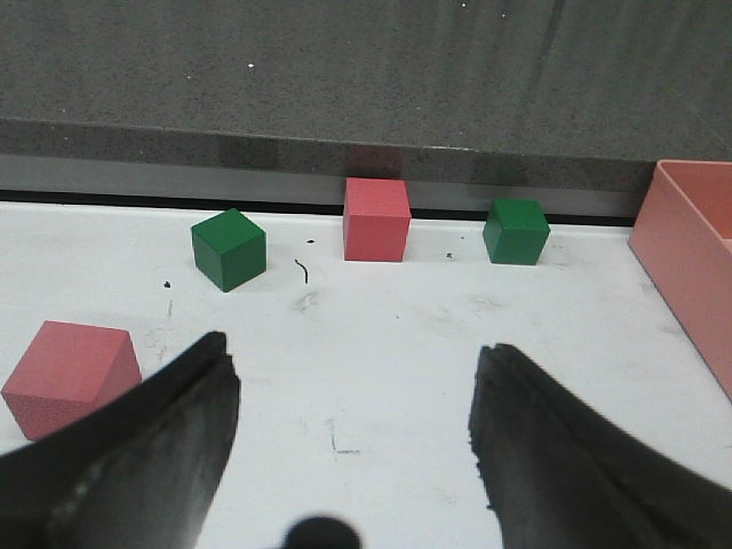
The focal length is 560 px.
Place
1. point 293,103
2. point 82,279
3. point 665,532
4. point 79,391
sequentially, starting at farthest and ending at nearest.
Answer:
point 293,103
point 82,279
point 79,391
point 665,532

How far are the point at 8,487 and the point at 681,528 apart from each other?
74 mm

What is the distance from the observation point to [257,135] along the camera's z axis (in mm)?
545

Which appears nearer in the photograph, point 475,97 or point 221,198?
point 221,198

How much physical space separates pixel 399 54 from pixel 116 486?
0.71m

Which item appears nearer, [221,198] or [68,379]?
[68,379]

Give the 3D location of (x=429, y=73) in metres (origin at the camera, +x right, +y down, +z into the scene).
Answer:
(0.076, -0.214, 0.686)

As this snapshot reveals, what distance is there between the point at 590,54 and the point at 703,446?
21.53 inches

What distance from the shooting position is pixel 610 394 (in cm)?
47.8

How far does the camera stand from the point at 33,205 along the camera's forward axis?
1.895ft

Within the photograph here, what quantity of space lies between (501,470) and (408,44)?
28.24 inches

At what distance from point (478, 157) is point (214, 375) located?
20.05 inches

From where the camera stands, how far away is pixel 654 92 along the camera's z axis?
71.9cm

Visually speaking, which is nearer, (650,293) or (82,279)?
(82,279)

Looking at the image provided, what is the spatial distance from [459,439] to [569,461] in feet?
1.21

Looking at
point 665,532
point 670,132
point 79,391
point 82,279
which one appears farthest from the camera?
point 670,132

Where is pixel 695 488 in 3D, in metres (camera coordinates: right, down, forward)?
(0.040, 0.029, 0.068)

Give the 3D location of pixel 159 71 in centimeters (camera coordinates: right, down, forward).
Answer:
(-22.6, -19.3, 61.5)

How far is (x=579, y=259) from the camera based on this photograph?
1.985 ft

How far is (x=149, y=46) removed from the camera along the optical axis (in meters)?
0.66

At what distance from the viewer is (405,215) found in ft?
1.74

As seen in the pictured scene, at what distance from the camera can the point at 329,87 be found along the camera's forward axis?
0.63 metres

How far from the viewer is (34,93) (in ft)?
1.83
